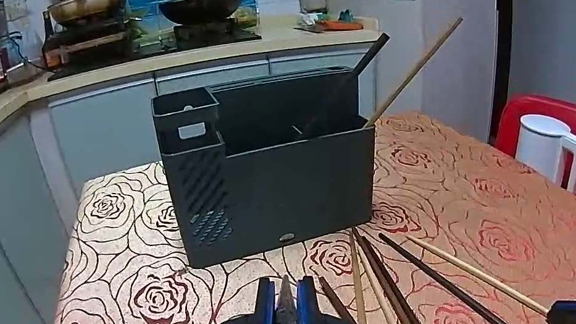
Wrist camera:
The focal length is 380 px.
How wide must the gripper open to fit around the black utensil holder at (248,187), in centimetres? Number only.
20.5
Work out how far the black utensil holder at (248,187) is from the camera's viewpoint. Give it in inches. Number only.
13.9
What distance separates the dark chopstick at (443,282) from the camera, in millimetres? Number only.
323
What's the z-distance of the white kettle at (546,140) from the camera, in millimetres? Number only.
693
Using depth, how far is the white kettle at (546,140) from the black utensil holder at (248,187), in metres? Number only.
0.721
